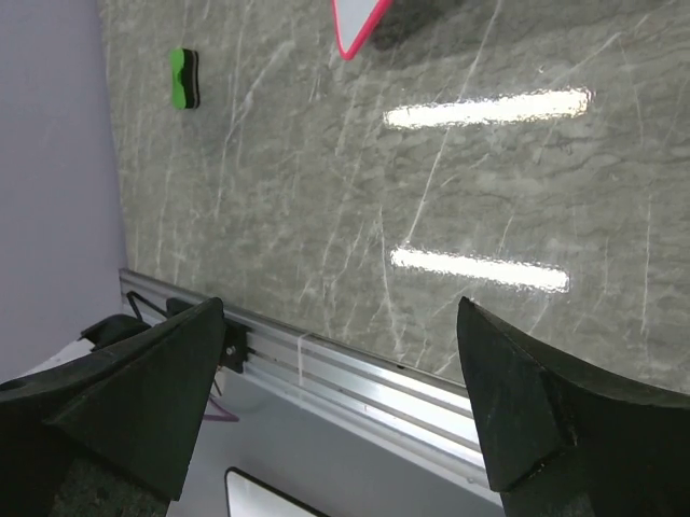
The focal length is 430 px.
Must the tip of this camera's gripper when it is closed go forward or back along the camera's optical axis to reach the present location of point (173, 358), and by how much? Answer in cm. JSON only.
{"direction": "back", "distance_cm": 4.2}

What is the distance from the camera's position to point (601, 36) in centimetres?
26.2

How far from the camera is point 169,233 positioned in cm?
65.9

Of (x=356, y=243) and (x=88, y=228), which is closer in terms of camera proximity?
(x=356, y=243)

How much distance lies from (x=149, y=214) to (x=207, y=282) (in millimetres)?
187

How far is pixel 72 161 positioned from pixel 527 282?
0.755 m

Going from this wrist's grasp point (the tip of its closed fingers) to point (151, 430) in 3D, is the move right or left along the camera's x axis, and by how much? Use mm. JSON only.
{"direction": "left", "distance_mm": 41}

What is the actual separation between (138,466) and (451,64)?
1.083 ft

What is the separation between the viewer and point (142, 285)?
0.753m

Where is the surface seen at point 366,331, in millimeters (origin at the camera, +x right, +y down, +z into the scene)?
(13, 76, 429)

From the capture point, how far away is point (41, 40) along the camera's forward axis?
66.5 cm

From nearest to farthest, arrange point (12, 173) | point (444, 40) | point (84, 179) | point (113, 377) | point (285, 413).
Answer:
point (113, 377) < point (444, 40) < point (285, 413) < point (12, 173) < point (84, 179)

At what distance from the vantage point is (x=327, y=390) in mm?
479

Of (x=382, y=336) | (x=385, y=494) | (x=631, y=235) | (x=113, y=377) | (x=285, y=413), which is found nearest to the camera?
(x=113, y=377)

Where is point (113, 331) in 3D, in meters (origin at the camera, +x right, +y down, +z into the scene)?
(-0.295, 0.092, 0.517)

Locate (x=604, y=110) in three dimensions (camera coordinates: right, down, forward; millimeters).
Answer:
(160, -93, 268)

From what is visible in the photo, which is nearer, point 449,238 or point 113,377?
point 113,377

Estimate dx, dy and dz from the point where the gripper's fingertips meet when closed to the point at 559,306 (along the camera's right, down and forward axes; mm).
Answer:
(154, 18, 156)

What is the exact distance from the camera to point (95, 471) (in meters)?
0.076

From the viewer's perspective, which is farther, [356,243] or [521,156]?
[356,243]

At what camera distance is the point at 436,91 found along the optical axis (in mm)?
339

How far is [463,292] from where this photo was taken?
353mm

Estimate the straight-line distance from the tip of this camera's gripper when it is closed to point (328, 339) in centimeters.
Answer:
32.8

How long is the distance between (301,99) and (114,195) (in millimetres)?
519

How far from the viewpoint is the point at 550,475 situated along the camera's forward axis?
0.078m

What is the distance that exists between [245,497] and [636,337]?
57.4cm

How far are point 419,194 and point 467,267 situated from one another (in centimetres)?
7.4
